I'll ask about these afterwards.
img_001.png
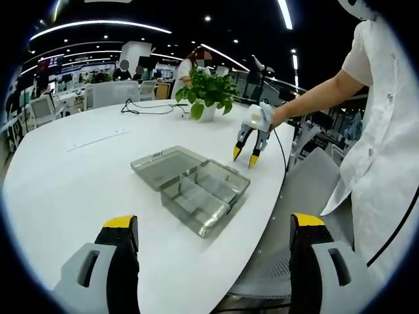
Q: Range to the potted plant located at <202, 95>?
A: 66.3 cm.
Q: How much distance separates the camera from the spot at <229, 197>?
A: 30.4 cm.
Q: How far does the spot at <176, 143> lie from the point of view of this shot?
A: 47.8 cm.
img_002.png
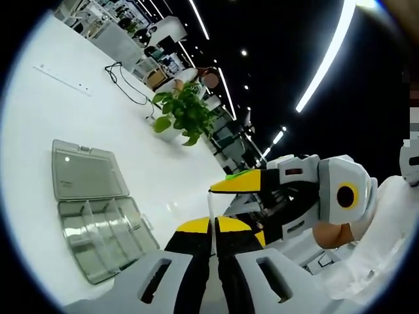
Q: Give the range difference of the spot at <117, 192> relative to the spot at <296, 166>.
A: 9.2 cm.
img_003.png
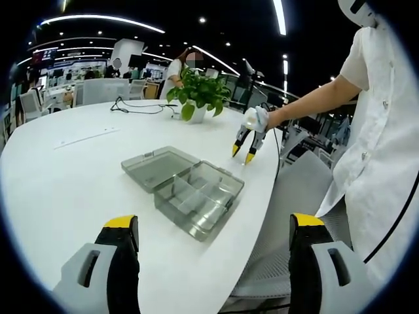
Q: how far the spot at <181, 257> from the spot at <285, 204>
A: 26.8 cm.
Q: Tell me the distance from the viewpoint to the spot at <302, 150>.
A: 246.2 cm.
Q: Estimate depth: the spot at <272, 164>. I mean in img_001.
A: 49.0 cm.
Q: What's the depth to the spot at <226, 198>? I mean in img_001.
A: 29.9 cm.
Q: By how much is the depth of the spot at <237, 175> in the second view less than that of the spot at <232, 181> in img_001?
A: 19.8 cm.
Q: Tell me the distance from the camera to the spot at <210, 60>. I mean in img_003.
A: 452.0 cm.
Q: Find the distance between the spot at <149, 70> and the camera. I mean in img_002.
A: 222.9 cm.
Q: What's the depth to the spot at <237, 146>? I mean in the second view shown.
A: 529.5 cm.
